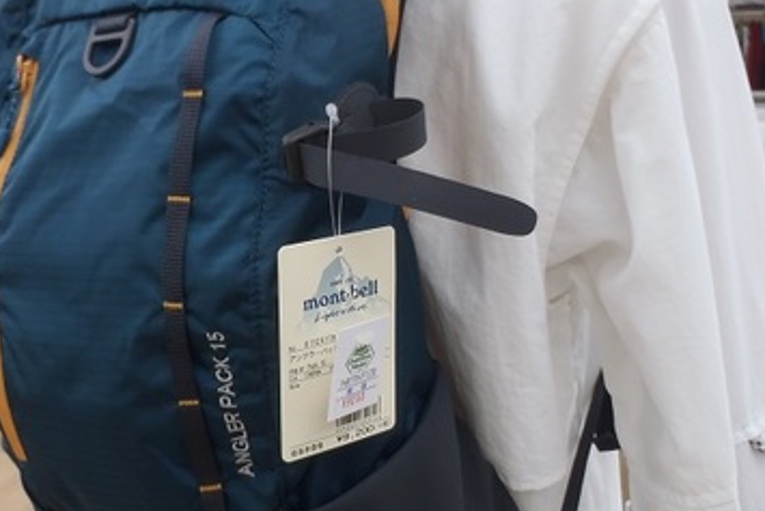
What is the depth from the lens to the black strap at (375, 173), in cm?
55.0
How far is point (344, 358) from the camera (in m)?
0.56
